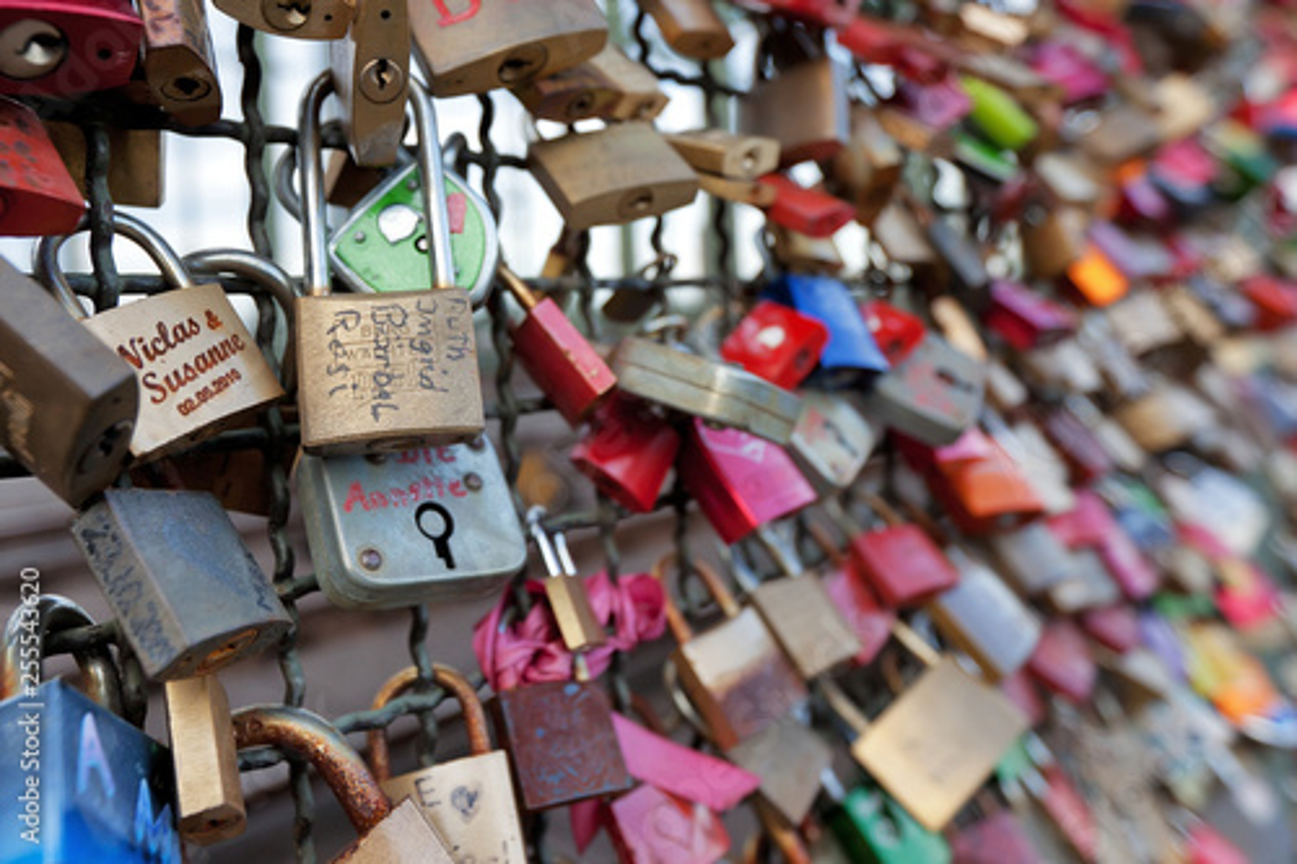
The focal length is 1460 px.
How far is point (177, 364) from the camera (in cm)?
30.2
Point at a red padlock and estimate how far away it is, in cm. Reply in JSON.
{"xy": [559, 354], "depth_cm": 36.6}
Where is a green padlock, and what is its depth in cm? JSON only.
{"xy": [405, 237], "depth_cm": 34.3}
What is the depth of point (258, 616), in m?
0.29
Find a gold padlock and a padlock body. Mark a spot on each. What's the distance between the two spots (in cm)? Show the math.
Gold padlock: at (457, 782), depth ~ 33.5 cm
Padlock body: at (411, 525), depth ~ 32.8 cm
Offset in the image plane ~ 6.0 cm
Depth offset = 33.5 - 32.8 = 0.7 cm
Straight-line distance = sqrt(offset in the image plane**2 + depth offset**2) = sqrt(6.0**2 + 0.7**2) = 6.0 cm
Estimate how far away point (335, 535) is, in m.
0.32
